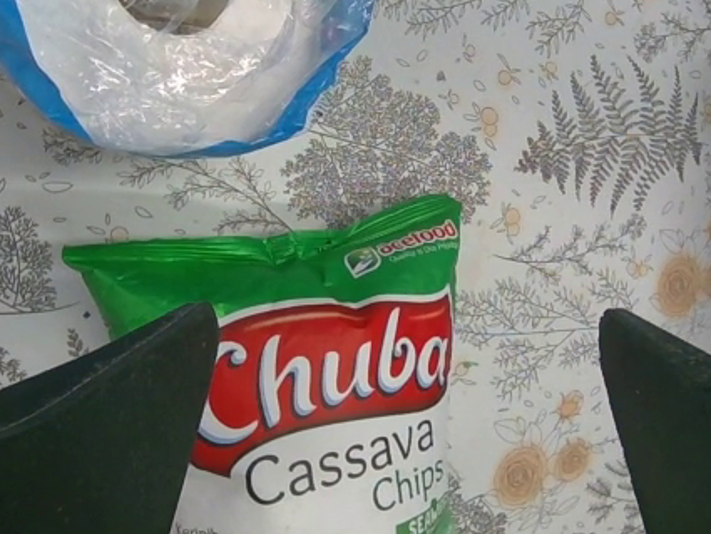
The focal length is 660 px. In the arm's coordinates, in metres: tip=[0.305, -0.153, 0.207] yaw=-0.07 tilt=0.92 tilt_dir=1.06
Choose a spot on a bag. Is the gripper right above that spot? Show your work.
Bag: at (315, 528)
Going straight down, the gripper lands at: (242, 262)
Error right in the image ≈ 0.016 m
Error up in the image ≈ -0.101 m
Image right, in the arm's axes = (cos(yaw), sin(yaw)) = (cos(-0.07), sin(-0.07)) = (0.998, -0.070)
Image up, in the arm's axes = (-sin(yaw), cos(yaw)) = (0.070, 0.998)
Move = error right × image right + error up × image up = 0.016 × (0.998, -0.070) + (-0.101) × (0.070, 0.998) = (0.009, -0.102) m
Target = tip + move = (0.305, -0.153) + (0.009, -0.102) = (0.314, -0.255) m
Length of the move = √(0.009² + (-0.102)²) = 0.102 m
Lined up (within 0.02 m)? 0.102 ≥ 0.02, so no
